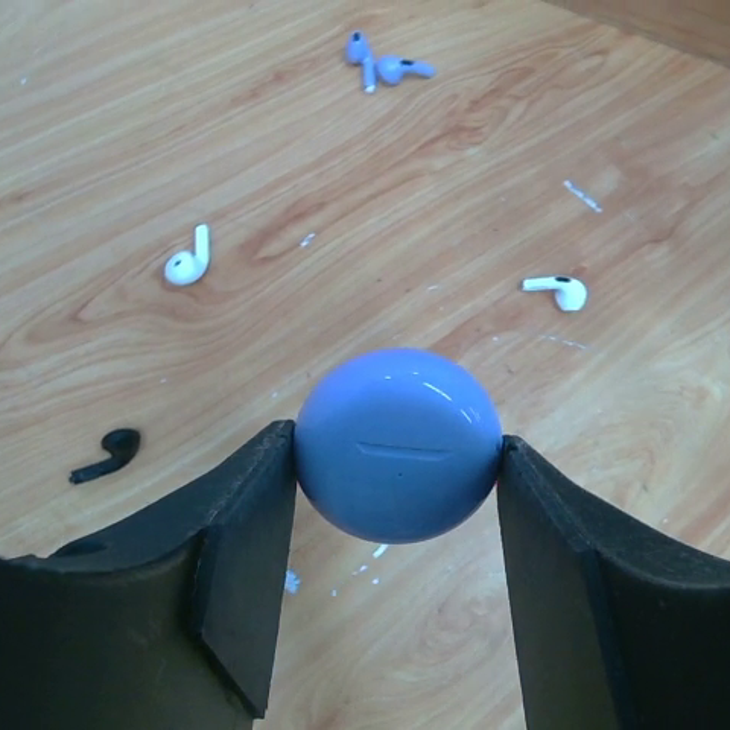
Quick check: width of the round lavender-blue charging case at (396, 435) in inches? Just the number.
1.8
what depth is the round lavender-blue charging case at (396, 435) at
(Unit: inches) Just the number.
5.1
